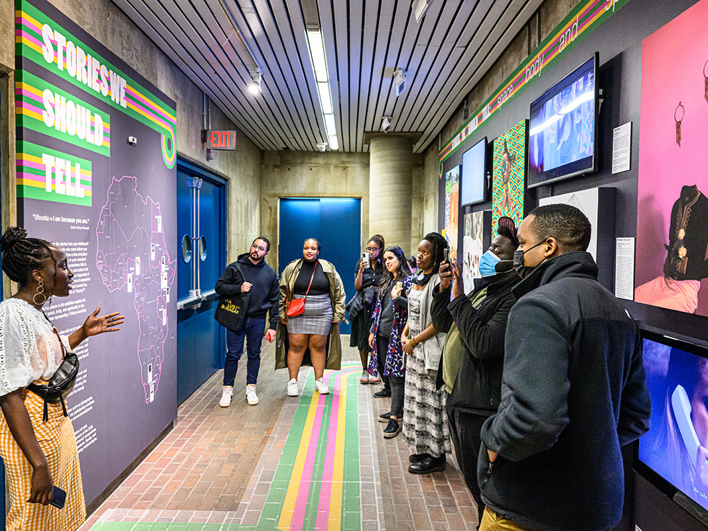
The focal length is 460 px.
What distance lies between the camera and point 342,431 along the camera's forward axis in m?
4.11

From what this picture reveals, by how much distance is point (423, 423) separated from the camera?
129 inches

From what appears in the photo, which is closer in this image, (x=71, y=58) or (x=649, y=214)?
(x=649, y=214)

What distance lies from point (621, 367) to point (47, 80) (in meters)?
2.89

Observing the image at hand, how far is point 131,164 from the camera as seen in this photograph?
3.33 metres

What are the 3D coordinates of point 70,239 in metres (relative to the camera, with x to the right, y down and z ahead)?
(-1.59, -0.15, 2.56)

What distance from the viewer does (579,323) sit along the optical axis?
132 cm

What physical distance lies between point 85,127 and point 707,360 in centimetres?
327

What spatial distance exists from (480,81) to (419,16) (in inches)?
86.0

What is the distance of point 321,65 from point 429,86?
4.50ft

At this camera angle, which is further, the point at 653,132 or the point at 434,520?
the point at 434,520

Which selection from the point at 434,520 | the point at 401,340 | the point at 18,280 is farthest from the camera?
the point at 401,340

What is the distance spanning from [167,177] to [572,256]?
11.8 feet

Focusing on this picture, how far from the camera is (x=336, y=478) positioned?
130 inches

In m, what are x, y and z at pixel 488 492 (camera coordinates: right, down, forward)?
(0.44, 0.75, 1.51)

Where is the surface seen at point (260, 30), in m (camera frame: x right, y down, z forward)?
(-0.77, -1.94, 3.80)

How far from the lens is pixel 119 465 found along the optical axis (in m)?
3.13

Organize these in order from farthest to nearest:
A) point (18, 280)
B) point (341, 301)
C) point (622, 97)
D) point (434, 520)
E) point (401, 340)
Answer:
point (341, 301) > point (401, 340) > point (434, 520) > point (622, 97) > point (18, 280)

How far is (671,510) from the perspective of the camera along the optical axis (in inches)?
75.3

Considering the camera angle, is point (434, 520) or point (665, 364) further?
point (434, 520)

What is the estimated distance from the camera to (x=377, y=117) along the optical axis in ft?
21.8

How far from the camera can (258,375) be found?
5.91 meters

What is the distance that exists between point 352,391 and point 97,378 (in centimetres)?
299
